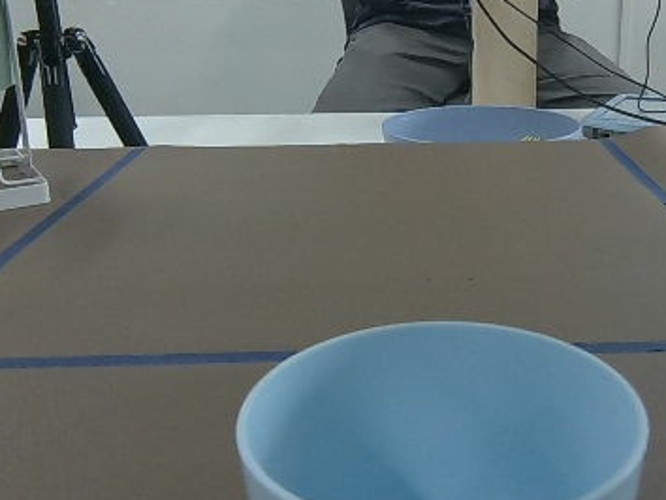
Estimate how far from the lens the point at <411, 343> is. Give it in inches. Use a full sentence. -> As far as I can tell, the point at <411, 343> is 8.0 inches from the camera.
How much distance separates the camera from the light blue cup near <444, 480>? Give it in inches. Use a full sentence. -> The range from the camera to the light blue cup near <444, 480> is 8.2 inches.
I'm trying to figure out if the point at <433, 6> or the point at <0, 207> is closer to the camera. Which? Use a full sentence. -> When the point at <433, 6> and the point at <0, 207> are compared by distance to the camera, the closer is the point at <0, 207>.
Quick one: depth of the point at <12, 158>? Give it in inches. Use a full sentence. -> The range from the camera to the point at <12, 158> is 27.5 inches.
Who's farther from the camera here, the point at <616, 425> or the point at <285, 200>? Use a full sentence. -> Of the pair the point at <616, 425> and the point at <285, 200>, the one farther out is the point at <285, 200>.
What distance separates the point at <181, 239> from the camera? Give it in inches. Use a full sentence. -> From where the picture was taken, the point at <181, 239> is about 21.2 inches away.
